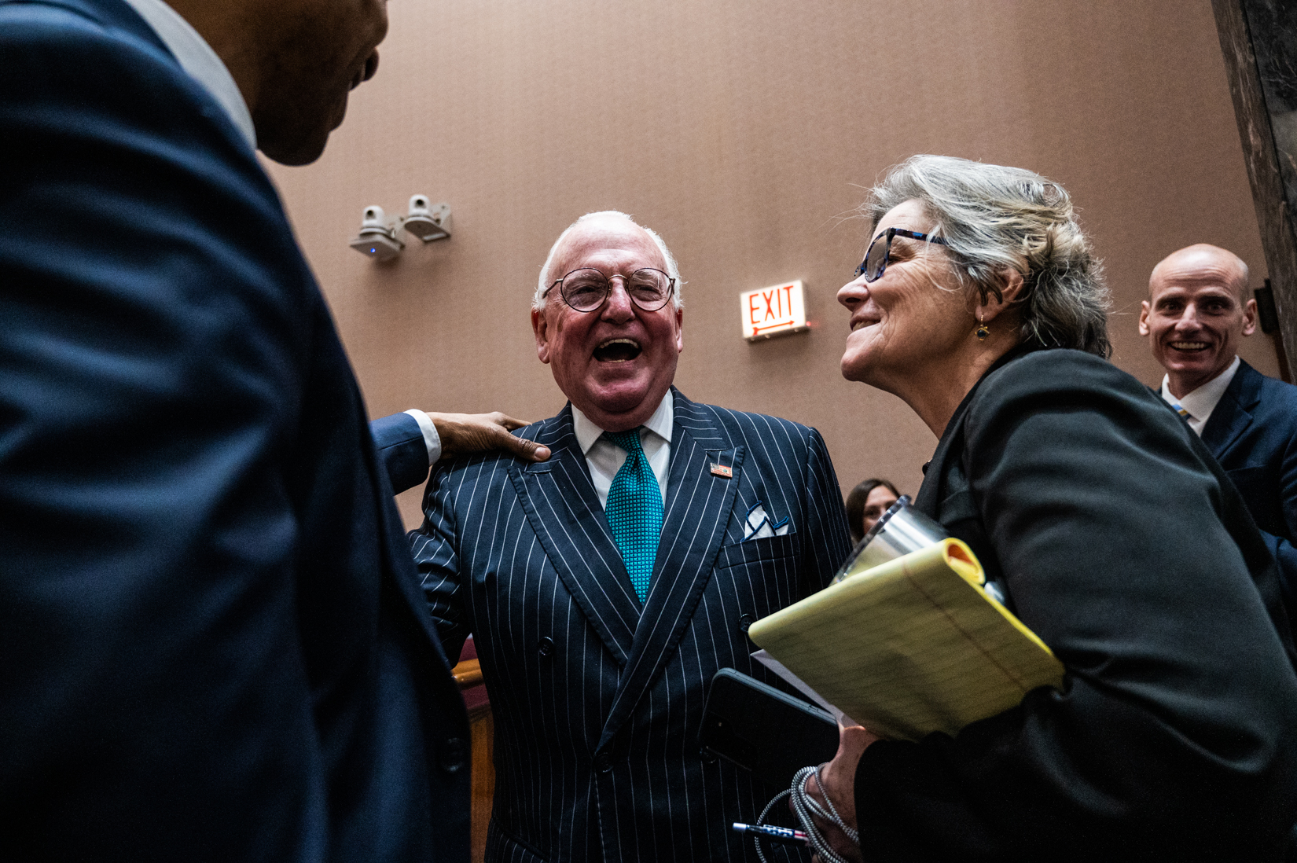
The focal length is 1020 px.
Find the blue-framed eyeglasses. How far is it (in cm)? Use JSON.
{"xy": [885, 252], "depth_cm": 97.4}
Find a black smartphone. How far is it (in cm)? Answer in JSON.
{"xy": [764, 728], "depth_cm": 80.1}
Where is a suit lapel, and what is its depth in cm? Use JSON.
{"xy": [680, 550], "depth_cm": 103.6}
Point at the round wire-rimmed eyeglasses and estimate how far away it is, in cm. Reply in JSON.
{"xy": [600, 286], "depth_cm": 123.3}
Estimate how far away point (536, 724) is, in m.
1.00
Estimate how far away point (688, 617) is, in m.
1.01
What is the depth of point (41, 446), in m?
0.43
